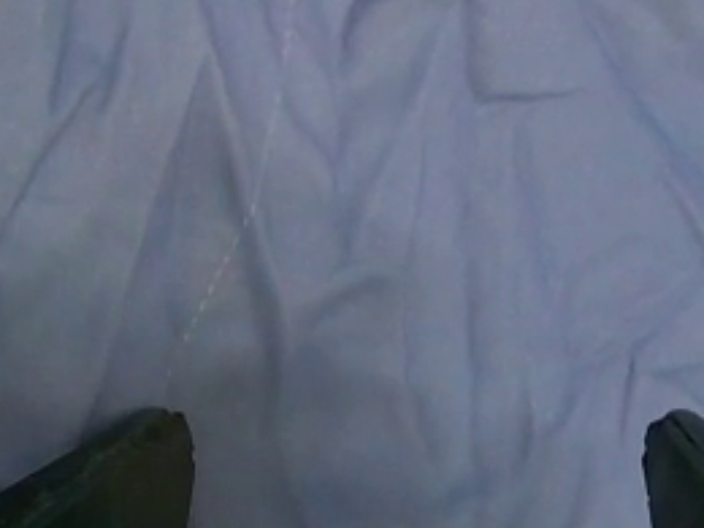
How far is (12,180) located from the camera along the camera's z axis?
5.66 inches

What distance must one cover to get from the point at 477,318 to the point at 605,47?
2.17 inches

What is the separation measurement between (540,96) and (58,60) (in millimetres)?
79

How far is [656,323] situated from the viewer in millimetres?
192

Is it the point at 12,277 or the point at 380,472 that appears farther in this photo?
the point at 380,472

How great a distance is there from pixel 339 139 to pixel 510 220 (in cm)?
3.4

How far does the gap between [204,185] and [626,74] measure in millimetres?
82

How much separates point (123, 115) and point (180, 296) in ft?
0.086

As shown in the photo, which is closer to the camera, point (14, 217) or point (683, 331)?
point (14, 217)

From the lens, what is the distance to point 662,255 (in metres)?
0.193

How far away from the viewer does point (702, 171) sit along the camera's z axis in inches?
7.76

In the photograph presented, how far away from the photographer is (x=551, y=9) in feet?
0.597

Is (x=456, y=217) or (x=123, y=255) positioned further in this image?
(x=456, y=217)

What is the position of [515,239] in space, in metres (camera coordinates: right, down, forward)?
(0.028, -0.004, 0.178)

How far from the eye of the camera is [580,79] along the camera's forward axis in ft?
0.607

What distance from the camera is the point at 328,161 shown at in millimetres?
163

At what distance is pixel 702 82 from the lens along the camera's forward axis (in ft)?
0.649

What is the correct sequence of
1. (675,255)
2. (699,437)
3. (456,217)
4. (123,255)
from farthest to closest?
1. (675,255)
2. (456,217)
3. (123,255)
4. (699,437)

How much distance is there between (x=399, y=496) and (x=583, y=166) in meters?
0.066

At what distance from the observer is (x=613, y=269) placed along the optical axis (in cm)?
18.7

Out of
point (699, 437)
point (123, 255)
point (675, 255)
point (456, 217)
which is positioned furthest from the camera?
point (675, 255)

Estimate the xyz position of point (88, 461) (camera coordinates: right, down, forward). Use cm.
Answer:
(-3.0, 2.3, 12.5)

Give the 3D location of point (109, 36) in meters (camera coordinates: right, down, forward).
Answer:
(-0.033, -0.031, 0.149)
